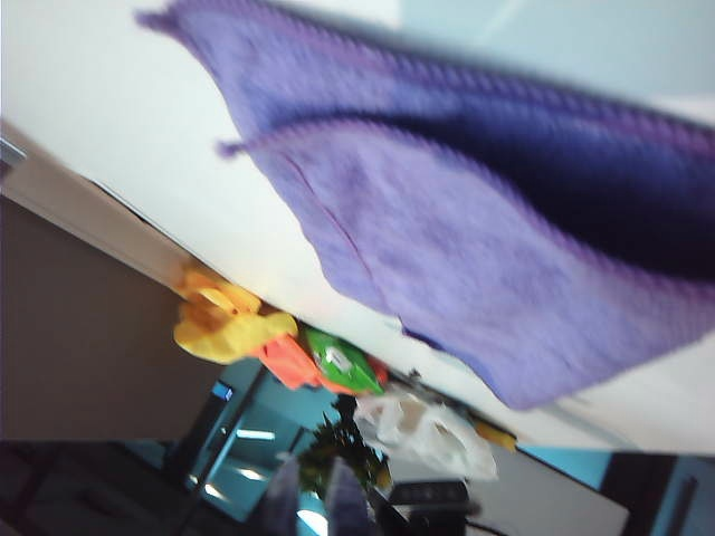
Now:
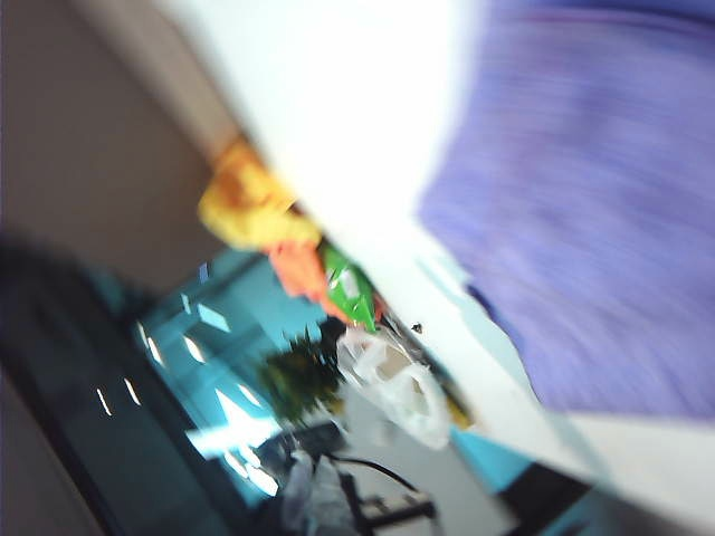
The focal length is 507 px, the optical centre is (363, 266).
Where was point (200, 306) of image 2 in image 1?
[237, 427]
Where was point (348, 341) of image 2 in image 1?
[362, 411]
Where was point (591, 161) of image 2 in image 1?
[376, 217]
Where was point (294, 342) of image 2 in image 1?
[317, 432]
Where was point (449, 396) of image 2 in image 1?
[482, 422]
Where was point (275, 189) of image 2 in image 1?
[238, 297]
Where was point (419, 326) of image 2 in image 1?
[415, 371]
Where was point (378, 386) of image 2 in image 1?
[407, 443]
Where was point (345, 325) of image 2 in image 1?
[354, 397]
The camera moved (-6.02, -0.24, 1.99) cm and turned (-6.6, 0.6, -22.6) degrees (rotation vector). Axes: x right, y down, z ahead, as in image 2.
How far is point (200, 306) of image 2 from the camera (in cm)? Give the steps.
In image 1: (237, 427)
Lens distortion: small
With the camera's turn undone = (237, 427) rotated by (6.6, -0.6, 22.6) degrees = (194, 307)
Shift in x = 194 - 200 = -6 px, too small to triangulate
Depth: about 449.0 cm
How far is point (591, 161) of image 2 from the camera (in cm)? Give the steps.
In image 1: (376, 217)
Lens distortion: small
With the camera's turn undone = (376, 217) rotated by (6.6, -0.6, 22.6) degrees = (401, 167)
Shift in x = 401 - 591 = -190 px
Pixels from centre = 401 - 363 = 38 px
Depth = (focal length * move right - pixels from centre * move ahead) / shift = (507 * (-6.02) - 38 * 1.99) / (-190) = (-3052.14 - 75.62) / (-190) = -3127.76 / (-190) = 16.5 cm
